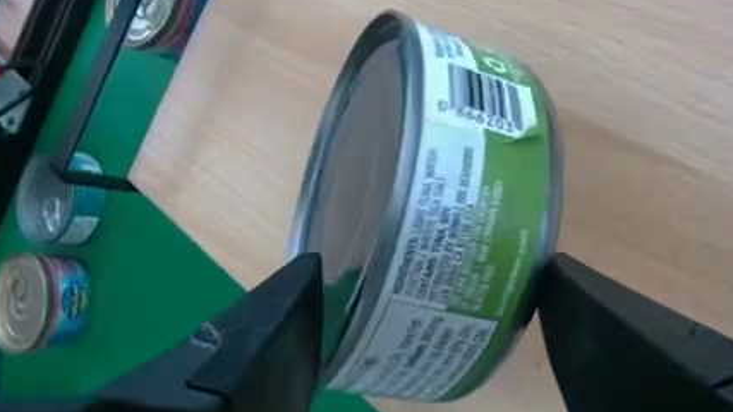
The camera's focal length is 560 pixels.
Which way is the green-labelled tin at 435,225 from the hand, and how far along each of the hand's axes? 0.3 centimetres to the left, 1.7 centimetres up and 1.0 centimetres back, gripper frame.
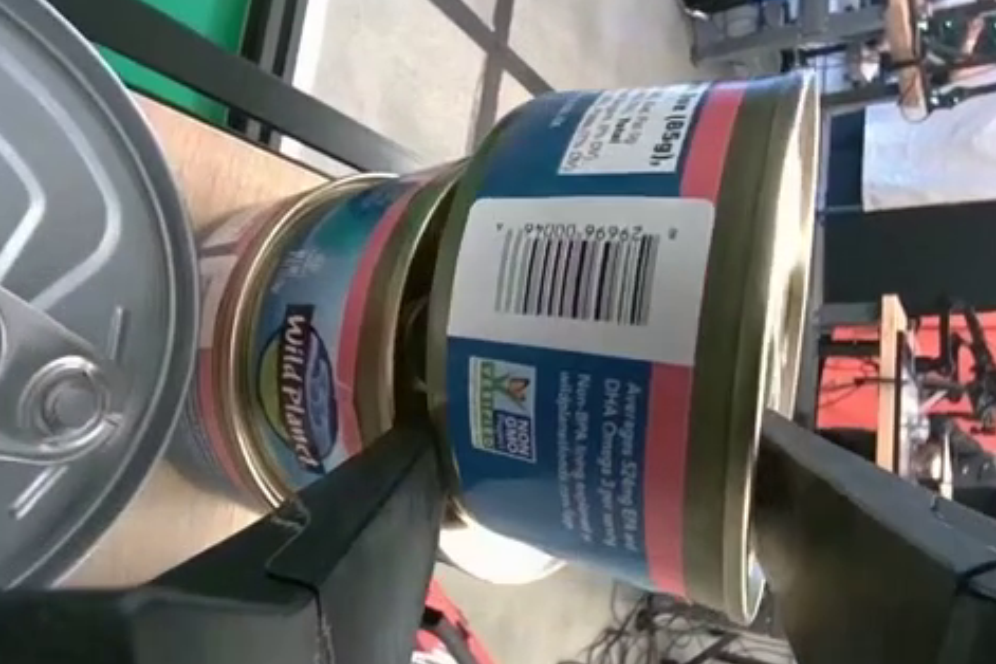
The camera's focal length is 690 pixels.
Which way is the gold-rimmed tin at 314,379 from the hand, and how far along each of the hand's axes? 4.7 centimetres to the left, 0.8 centimetres up and 0.8 centimetres forward, gripper frame.
